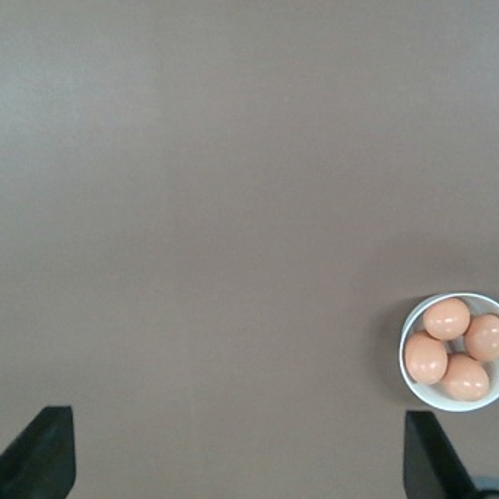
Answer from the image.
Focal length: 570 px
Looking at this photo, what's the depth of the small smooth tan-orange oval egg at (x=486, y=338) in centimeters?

54.1 cm

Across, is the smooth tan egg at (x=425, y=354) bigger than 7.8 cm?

nope

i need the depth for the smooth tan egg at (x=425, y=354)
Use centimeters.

53.5 cm

